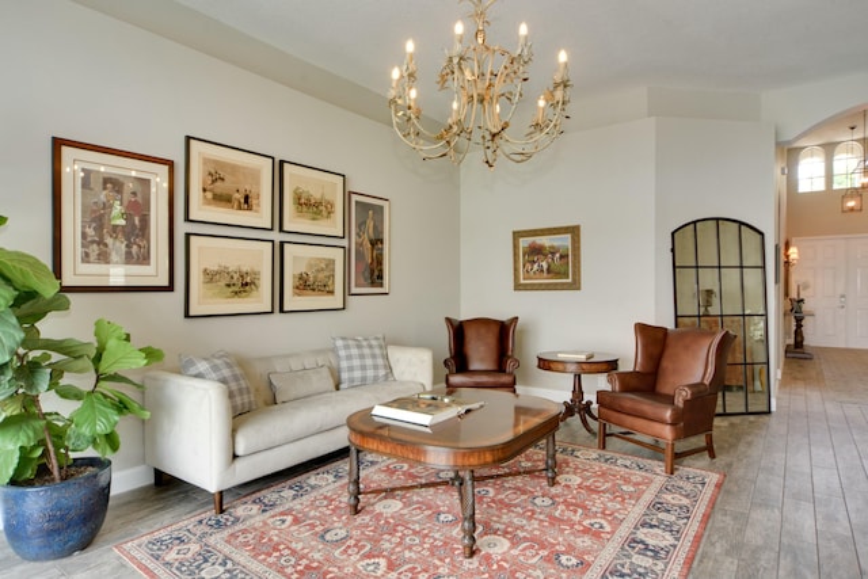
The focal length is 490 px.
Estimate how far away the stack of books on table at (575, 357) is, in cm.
457.4
